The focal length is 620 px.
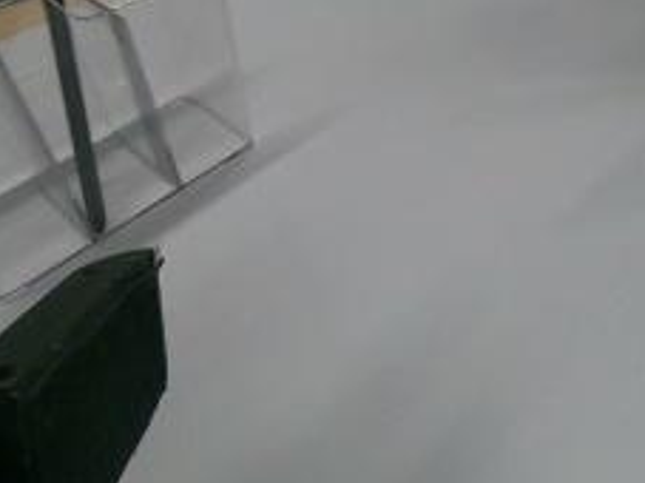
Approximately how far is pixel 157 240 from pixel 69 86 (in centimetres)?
6.9

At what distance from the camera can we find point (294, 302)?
0.226m

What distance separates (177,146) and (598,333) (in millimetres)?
175

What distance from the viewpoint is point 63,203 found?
0.231 metres

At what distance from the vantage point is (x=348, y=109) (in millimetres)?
299

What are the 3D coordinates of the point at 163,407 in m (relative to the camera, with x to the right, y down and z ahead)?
(-0.051, 0.054, 0.202)

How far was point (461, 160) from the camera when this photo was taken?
0.268m

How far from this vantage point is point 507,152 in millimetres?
270

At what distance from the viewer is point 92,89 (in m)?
0.214

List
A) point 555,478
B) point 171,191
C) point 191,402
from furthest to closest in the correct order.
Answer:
point 171,191 → point 191,402 → point 555,478

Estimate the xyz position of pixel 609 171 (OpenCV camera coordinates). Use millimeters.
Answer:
(122, -30, 257)

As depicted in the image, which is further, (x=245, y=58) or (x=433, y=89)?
(x=245, y=58)

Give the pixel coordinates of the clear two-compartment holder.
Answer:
(29,146)

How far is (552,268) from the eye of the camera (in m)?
0.226

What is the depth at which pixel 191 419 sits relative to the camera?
0.198 m

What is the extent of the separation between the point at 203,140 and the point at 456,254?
11.5 cm

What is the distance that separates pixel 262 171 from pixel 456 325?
0.367 ft

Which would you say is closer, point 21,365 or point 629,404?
point 21,365
